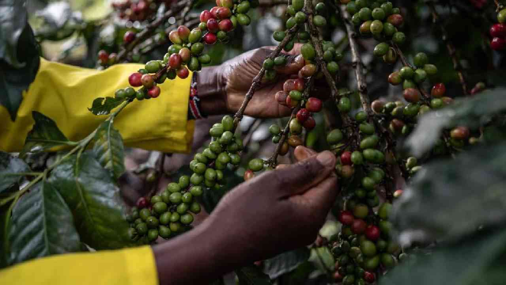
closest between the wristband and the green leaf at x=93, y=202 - The green leaf.
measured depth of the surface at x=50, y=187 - 80.0 cm.
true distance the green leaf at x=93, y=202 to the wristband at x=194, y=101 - 30.7 cm.
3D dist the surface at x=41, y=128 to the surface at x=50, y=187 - 11.3 cm.
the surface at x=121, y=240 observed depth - 79.4 cm.
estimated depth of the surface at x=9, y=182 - 82.2 cm.
